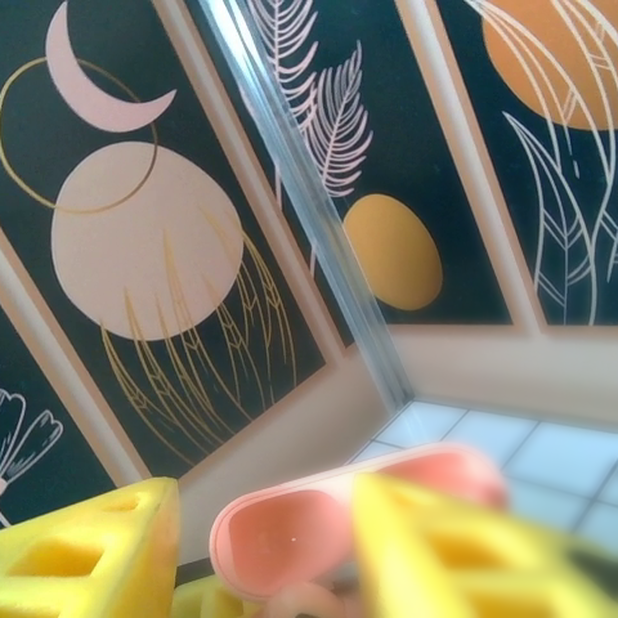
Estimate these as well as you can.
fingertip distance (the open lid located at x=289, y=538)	0.02 meters.
